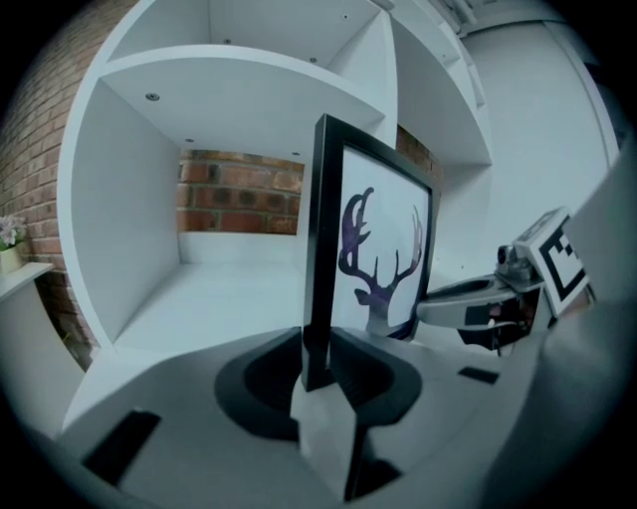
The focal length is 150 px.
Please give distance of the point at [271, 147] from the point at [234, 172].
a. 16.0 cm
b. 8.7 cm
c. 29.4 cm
a

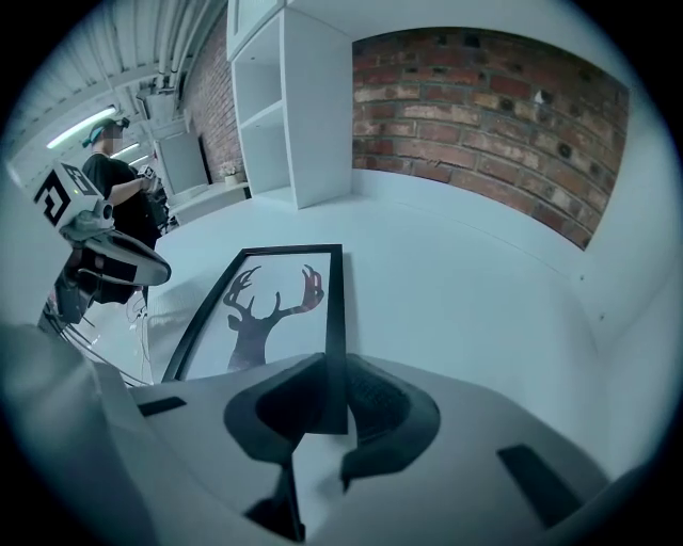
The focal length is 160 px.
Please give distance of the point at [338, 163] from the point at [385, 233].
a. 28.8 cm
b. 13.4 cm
a

